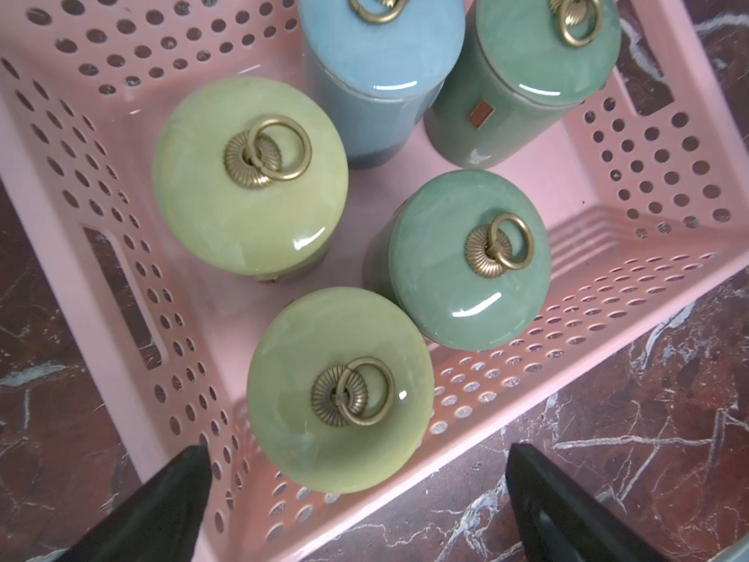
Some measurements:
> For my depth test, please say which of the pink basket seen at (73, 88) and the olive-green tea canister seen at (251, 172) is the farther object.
the pink basket
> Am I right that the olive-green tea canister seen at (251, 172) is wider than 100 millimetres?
no
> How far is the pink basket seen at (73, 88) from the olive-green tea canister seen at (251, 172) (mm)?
140 millimetres
